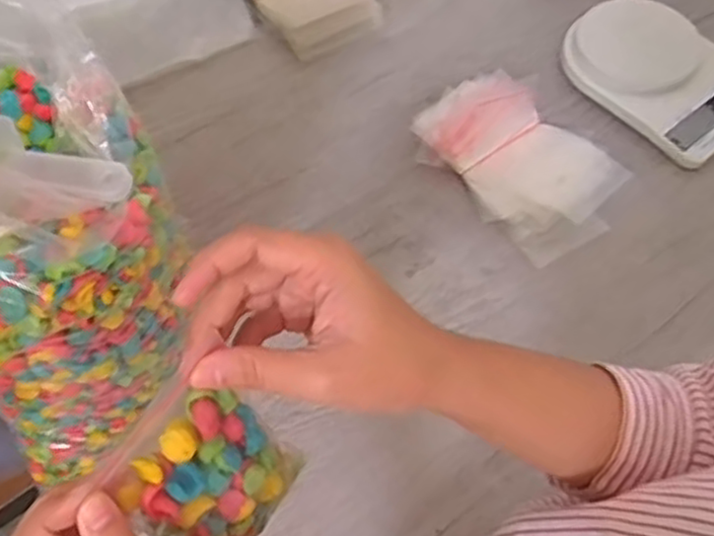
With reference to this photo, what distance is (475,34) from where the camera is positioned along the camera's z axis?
29.60 inches

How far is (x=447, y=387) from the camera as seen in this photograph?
0.30 meters

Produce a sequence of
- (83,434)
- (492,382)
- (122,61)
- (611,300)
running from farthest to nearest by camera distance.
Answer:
(122,61) > (611,300) > (83,434) > (492,382)

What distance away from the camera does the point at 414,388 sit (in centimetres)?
28.7

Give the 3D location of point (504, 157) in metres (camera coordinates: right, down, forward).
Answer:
(0.131, -0.100, 0.654)

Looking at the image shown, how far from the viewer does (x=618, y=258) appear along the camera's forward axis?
24.81 inches

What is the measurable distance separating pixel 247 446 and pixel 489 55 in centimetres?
56.0

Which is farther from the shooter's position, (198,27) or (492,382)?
(198,27)

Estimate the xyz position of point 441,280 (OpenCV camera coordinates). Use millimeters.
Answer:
(72, 11, 624)

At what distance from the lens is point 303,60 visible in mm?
743

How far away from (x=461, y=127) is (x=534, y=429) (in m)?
0.36

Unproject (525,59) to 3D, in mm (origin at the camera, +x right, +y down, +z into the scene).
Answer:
(167, -209, 728)

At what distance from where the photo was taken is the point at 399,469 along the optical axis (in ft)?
1.76

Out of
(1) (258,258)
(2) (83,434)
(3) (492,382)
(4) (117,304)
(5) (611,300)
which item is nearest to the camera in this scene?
(1) (258,258)

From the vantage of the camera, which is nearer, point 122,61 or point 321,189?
point 321,189

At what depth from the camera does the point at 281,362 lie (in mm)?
273

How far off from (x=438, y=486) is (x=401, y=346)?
28.1cm

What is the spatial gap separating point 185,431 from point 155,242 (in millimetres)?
145

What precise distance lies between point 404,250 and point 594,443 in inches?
12.70

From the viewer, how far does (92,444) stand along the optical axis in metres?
0.49

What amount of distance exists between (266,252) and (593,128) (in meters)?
0.51

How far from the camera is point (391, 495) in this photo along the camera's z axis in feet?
1.75

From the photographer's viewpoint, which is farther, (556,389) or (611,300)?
(611,300)
